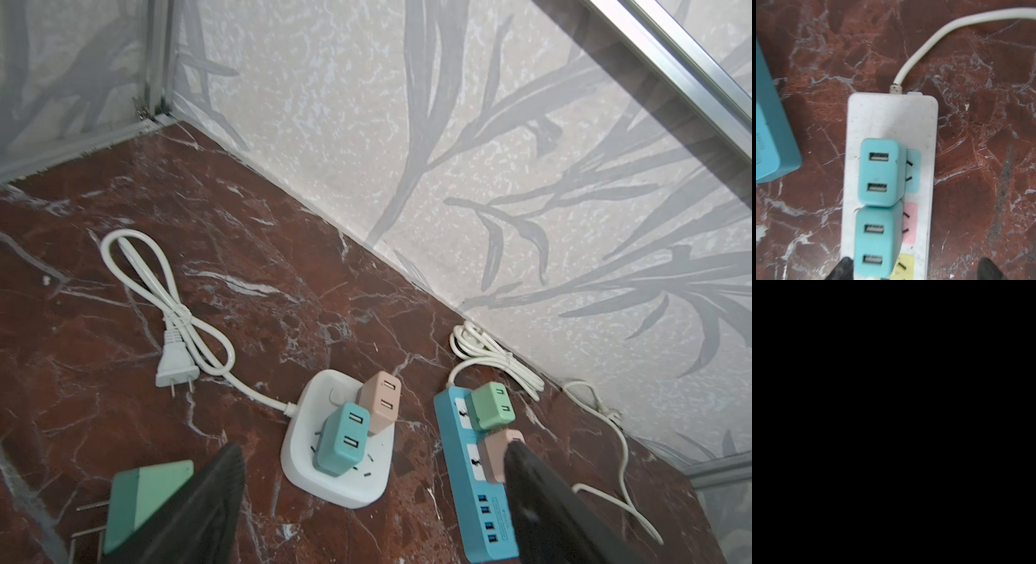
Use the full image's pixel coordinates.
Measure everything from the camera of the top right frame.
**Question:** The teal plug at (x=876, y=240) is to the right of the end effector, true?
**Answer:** No.

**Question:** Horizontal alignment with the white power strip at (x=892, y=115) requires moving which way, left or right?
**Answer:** left

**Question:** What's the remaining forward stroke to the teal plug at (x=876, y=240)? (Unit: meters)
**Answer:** 0.027

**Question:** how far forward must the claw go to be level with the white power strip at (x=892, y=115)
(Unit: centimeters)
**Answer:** 10.3

